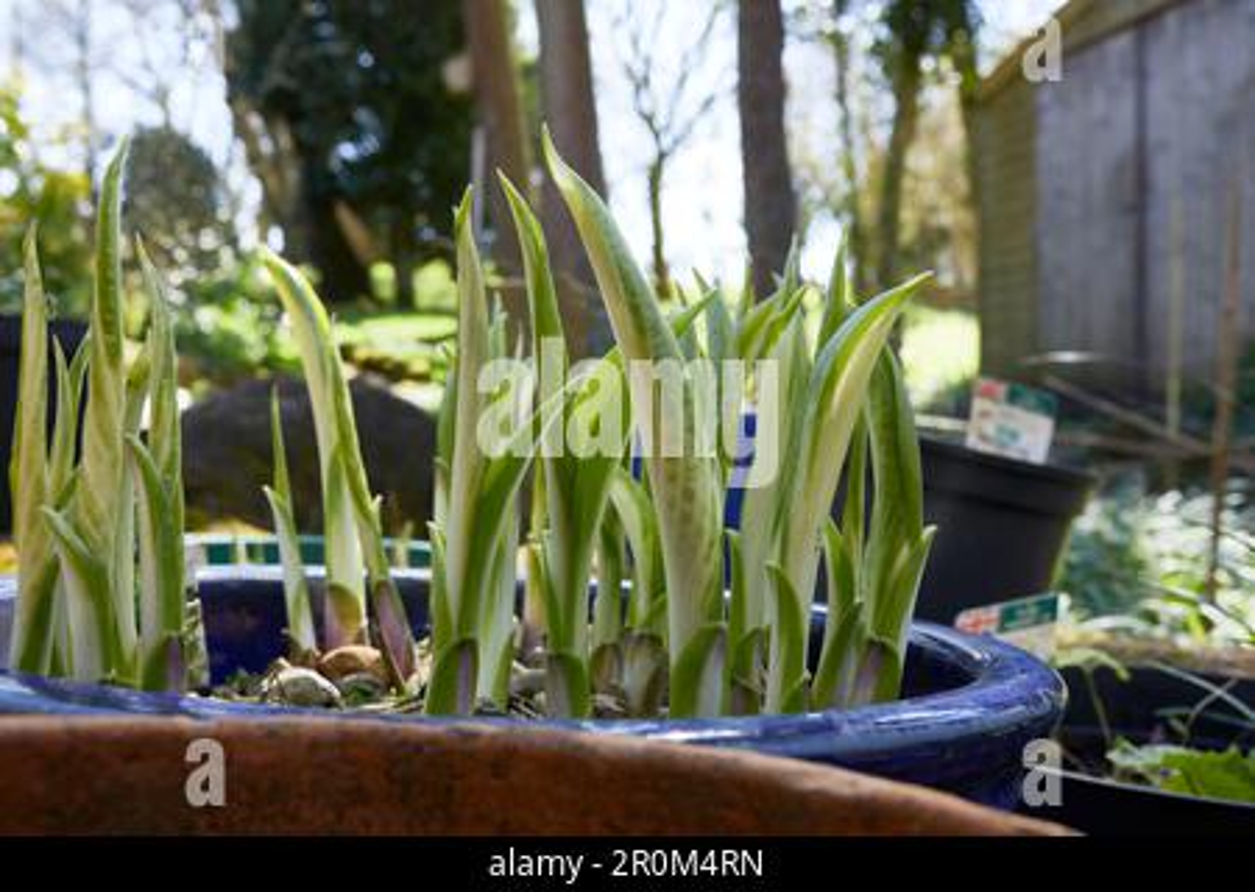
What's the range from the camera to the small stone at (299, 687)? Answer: 105.2 cm.
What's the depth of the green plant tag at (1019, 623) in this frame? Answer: 145.2 cm.
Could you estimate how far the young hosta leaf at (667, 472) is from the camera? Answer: 96.7 cm.
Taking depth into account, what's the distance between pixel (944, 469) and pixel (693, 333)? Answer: 68.4 cm.
